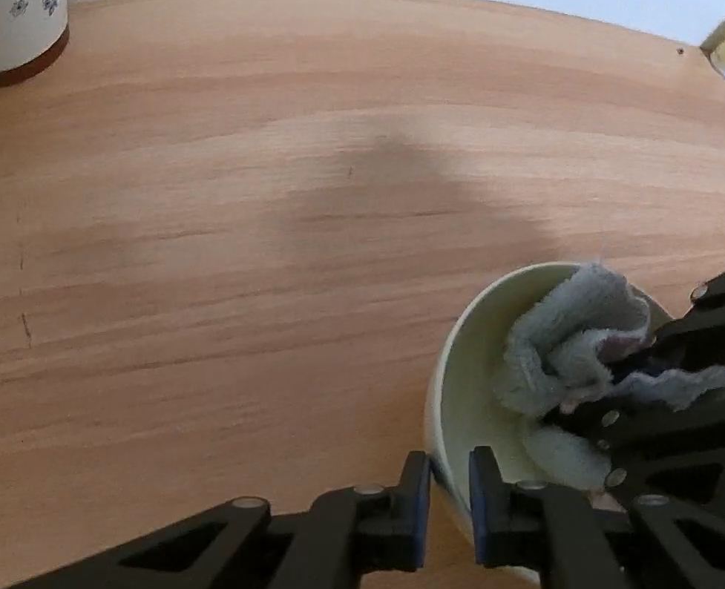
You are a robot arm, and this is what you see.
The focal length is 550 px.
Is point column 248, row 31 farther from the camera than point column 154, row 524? yes
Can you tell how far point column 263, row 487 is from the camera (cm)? 19.5
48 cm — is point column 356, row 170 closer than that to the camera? yes
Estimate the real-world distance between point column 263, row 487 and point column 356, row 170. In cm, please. 15.3
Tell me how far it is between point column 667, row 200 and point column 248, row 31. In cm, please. 27.8
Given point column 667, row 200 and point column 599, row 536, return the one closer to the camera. point column 599, row 536
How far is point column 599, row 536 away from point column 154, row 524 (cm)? 16.2
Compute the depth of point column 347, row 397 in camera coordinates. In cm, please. 21.7
